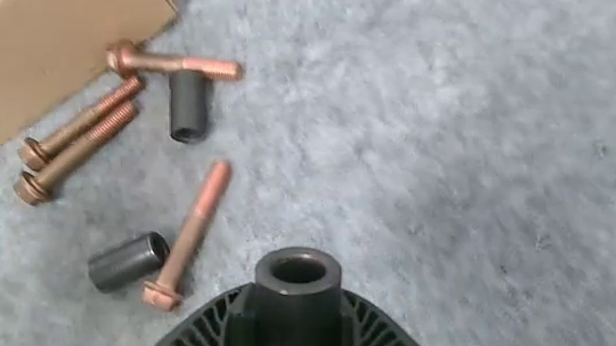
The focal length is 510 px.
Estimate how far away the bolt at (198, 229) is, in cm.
23.8
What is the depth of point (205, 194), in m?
0.24
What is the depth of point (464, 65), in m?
0.24
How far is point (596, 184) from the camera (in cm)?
20.8
